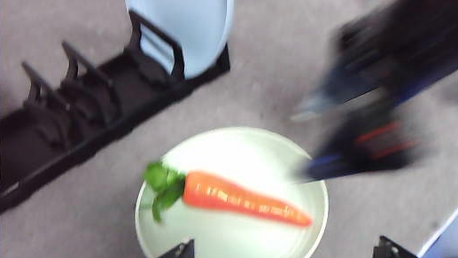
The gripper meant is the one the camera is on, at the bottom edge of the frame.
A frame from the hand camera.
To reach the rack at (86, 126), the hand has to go left.
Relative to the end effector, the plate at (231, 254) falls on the left.
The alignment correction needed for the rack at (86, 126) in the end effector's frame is 239mm left and 49mm down.
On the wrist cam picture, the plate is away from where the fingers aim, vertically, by 155mm down.
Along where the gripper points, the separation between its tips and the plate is 243mm.
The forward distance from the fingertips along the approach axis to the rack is 356mm.
